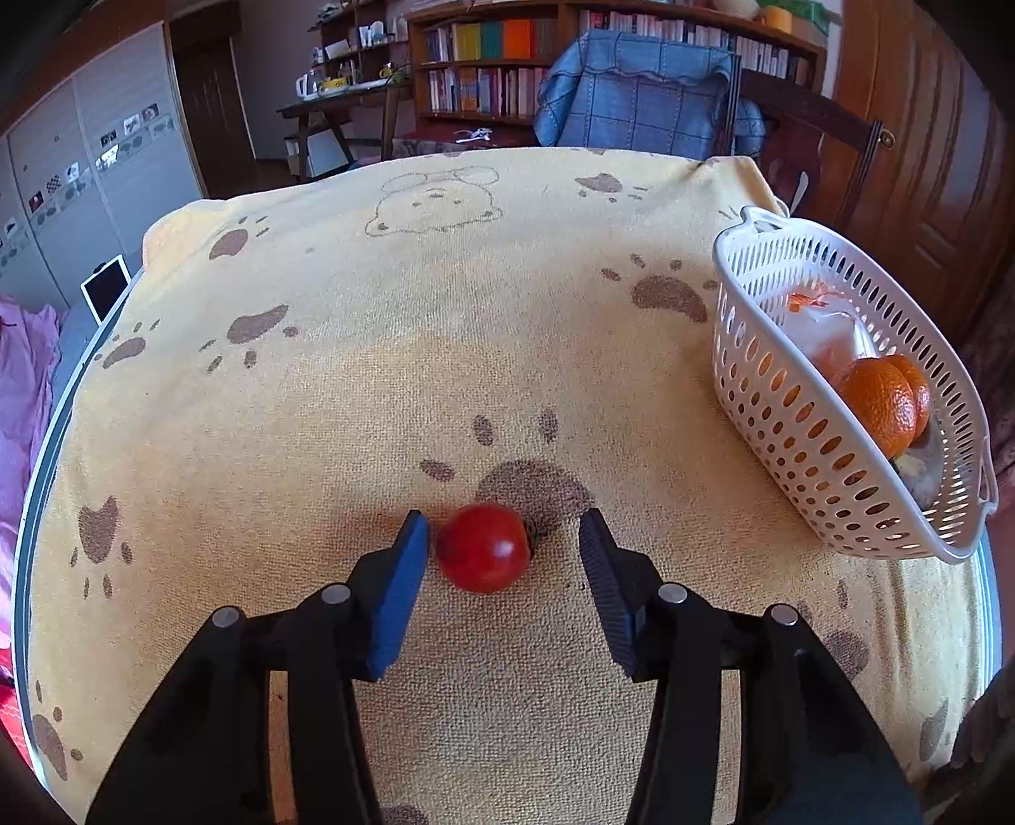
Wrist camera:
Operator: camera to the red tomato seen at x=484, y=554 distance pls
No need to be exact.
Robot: ~11cm
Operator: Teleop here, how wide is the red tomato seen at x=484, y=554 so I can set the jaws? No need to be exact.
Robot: ~3cm
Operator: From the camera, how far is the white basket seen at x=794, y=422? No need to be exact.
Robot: ~10cm
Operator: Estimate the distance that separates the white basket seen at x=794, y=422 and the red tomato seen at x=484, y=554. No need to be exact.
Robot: ~11cm
